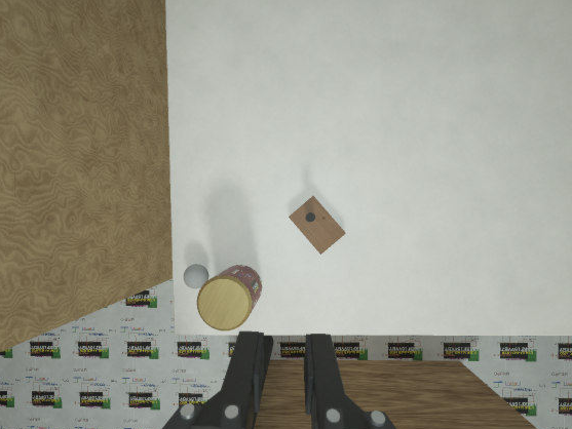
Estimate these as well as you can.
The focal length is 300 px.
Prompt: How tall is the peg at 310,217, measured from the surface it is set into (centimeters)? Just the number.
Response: 4.1

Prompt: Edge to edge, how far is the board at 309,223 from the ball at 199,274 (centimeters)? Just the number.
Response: 15.8

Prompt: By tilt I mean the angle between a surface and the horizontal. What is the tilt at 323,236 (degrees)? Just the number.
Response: 0

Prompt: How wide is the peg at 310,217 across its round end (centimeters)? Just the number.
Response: 1.4

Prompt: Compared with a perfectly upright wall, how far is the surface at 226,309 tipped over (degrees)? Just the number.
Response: 90

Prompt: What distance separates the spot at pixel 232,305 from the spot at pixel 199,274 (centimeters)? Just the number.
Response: 10.5

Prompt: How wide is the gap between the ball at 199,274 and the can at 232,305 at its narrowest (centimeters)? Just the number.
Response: 1.4

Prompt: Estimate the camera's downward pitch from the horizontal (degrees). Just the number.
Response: 87

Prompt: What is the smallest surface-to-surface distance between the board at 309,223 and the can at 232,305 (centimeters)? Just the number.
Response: 10.0

